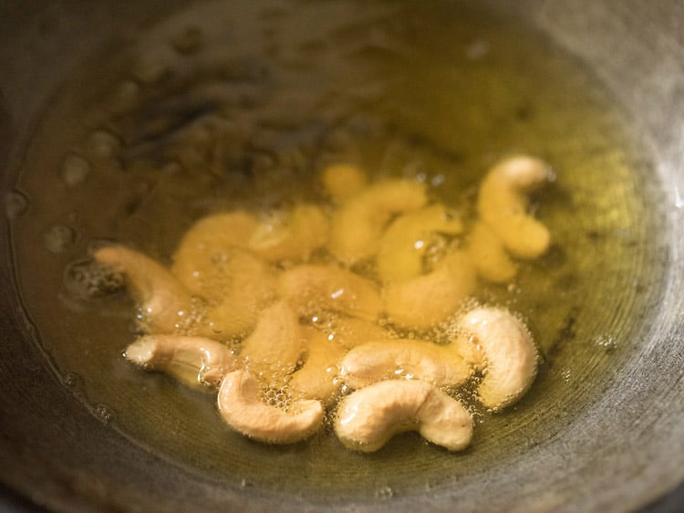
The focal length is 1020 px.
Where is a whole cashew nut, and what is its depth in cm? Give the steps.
Location: (402, 416)
Edges: (336, 416), (471, 418)
Size in pixels = sqrt((471 - 336)^2 + (418 - 416)^2) = 135 px
Physical size ≈ 2.6 cm
Distance = focal length * physical size / size in pixels = 1020 * 2.6 / 135 = 19.6 cm
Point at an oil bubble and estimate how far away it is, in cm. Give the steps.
Location: (91, 280)
Edges: (64, 277), (123, 283)
Size in pixels = sqrt((123 - 64)^2 + (283 - 277)^2) = 59 px
Physical size ≈ 1.3 cm
Distance = focal length * physical size / size in pixels = 1020 * 1.3 / 59 = 22.5 cm
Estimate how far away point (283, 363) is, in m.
0.21
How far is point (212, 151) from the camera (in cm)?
24.8
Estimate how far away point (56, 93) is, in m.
0.24
